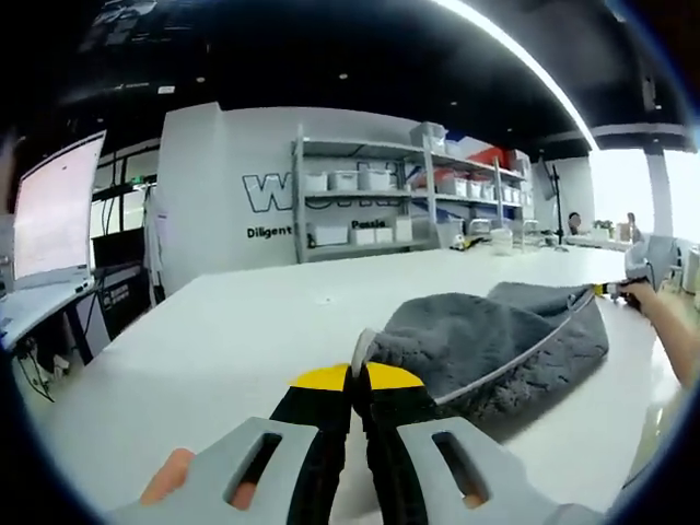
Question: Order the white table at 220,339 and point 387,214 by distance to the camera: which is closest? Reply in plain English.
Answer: the white table at 220,339

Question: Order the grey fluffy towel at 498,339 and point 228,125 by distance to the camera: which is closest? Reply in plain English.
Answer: the grey fluffy towel at 498,339

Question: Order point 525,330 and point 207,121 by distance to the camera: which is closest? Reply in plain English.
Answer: point 525,330

